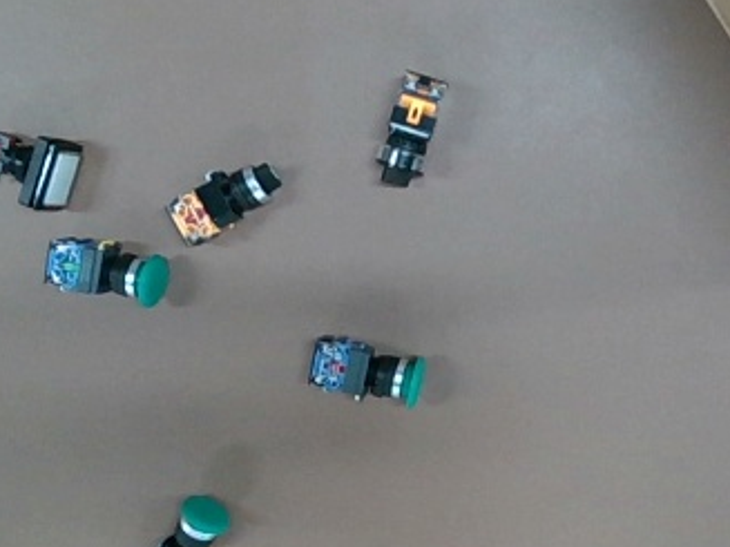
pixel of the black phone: Not in view
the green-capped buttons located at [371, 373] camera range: 614 mm
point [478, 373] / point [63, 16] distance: 390 mm
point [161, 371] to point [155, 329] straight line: 32 mm
